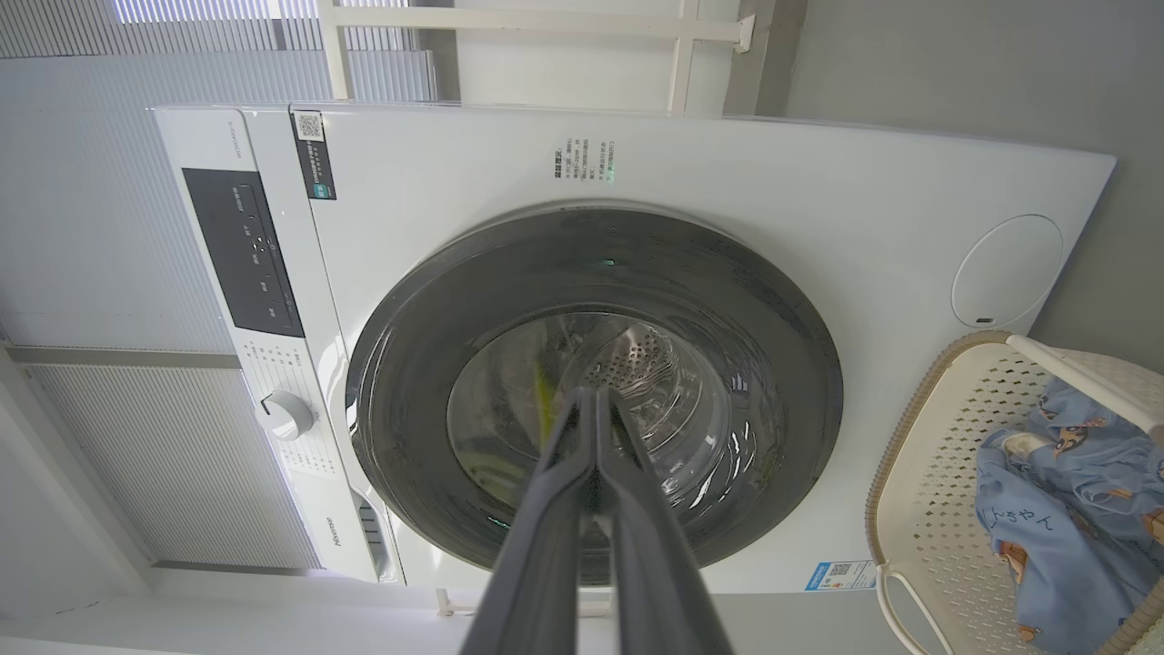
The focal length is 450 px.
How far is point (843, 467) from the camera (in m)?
0.487
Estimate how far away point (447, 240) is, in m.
0.363
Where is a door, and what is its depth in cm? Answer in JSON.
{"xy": [782, 382], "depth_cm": 38.6}
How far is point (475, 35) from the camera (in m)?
1.081
